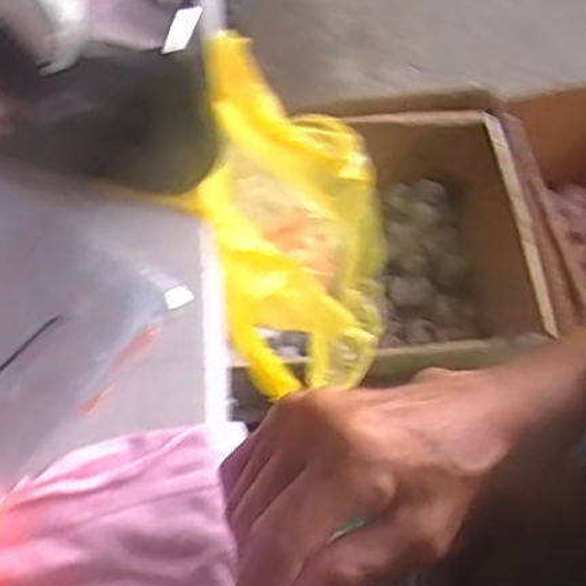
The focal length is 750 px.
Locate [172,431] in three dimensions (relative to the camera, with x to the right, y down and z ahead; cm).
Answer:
(-5.7, 6.5, 35.2)

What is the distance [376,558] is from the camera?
265 mm

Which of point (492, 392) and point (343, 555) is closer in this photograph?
point (343, 555)

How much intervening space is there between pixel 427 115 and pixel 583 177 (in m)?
0.376

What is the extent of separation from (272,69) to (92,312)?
3.403 ft

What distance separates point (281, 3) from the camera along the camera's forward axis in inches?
50.99

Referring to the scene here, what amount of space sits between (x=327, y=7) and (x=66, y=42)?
1.071 metres

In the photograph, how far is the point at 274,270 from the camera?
0.428 metres

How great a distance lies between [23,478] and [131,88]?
0.199m

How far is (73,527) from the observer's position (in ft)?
1.075

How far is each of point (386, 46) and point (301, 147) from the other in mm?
986

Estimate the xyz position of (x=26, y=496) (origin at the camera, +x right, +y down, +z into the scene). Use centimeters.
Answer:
(-12.0, 9.1, 33.3)

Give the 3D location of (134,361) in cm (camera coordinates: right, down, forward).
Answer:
(-7.7, 3.3, 36.2)

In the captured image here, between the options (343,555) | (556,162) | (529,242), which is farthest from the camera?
(556,162)

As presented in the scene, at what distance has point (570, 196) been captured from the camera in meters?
1.116

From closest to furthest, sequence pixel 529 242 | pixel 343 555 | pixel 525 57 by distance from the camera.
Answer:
pixel 343 555 < pixel 529 242 < pixel 525 57

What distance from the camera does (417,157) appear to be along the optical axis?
0.905 meters

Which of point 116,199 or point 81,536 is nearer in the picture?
point 81,536

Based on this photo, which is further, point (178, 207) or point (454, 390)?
point (178, 207)

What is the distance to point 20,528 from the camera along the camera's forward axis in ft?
1.070

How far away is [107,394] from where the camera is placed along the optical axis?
0.354 meters

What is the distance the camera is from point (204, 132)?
392 mm
